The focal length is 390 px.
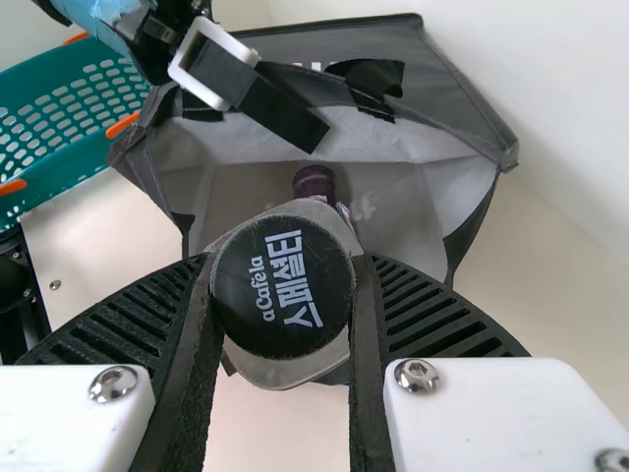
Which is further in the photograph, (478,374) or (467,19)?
(467,19)

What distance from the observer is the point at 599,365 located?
387 millimetres

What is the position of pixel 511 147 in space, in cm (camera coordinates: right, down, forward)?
(10.8, -4.8, 21.0)

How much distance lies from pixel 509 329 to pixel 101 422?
43.7cm

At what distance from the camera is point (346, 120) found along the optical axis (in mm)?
252

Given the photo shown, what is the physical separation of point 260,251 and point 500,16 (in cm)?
43.1

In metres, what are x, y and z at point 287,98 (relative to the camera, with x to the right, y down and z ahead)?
(-0.016, -0.078, 0.222)

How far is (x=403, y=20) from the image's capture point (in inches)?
19.72

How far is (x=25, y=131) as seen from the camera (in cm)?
68.9

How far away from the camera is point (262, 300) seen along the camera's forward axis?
9.8 cm

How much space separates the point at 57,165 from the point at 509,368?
0.623 m

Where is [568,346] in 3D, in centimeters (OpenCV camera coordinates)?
(26.4, 11.6, 39.8)

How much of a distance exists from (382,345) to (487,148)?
0.166 meters

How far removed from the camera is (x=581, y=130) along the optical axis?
1.276ft

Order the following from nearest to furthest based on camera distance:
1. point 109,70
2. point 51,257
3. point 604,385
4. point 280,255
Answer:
1. point 280,255
2. point 604,385
3. point 51,257
4. point 109,70

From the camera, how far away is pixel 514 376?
0.063m

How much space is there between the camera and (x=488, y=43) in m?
0.427

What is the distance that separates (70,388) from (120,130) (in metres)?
0.562

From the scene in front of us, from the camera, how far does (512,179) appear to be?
0.500 m

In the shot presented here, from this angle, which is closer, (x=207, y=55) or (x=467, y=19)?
(x=207, y=55)

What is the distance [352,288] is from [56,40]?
816mm

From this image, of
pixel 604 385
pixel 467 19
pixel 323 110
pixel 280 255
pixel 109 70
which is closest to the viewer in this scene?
pixel 280 255
